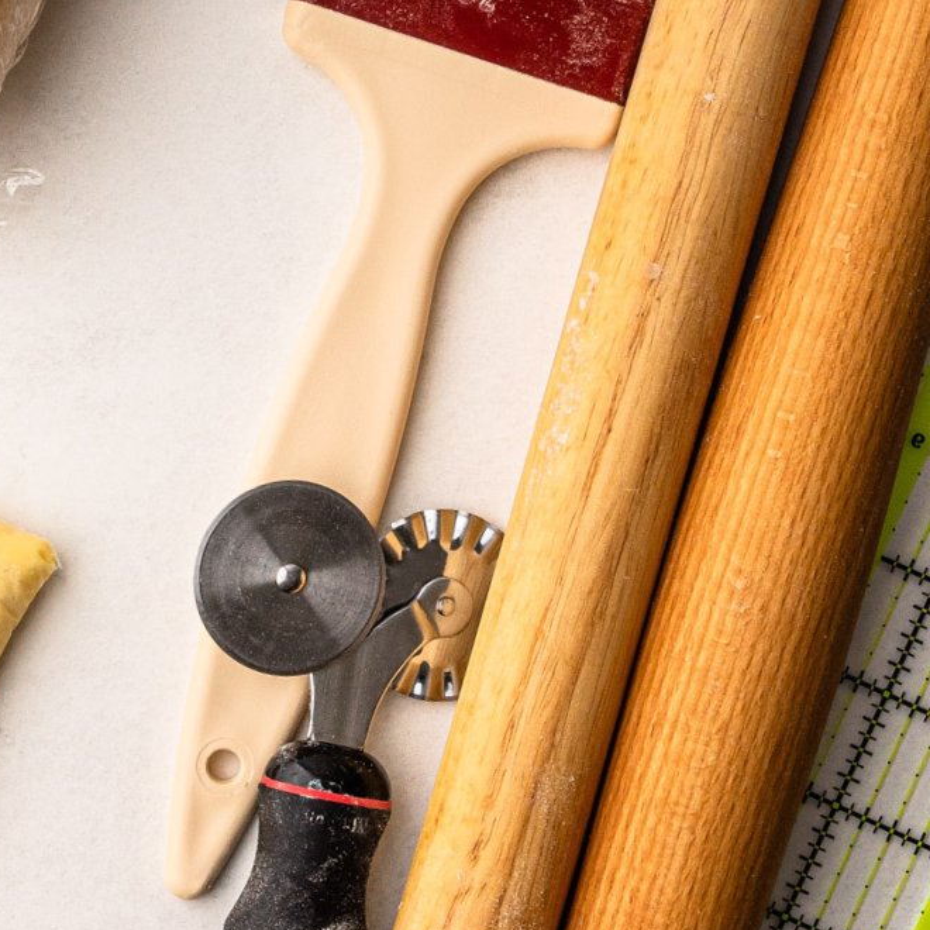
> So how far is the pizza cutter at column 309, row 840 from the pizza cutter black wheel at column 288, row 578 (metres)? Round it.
0.05 m
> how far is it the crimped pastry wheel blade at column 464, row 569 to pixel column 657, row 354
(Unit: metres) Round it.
0.06 m
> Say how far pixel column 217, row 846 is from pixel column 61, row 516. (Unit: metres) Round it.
0.08 m
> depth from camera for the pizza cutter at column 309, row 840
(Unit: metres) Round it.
0.35 m
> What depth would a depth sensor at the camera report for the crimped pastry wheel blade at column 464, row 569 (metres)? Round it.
0.37 m
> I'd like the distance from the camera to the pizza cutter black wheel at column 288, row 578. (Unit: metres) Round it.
0.36 m
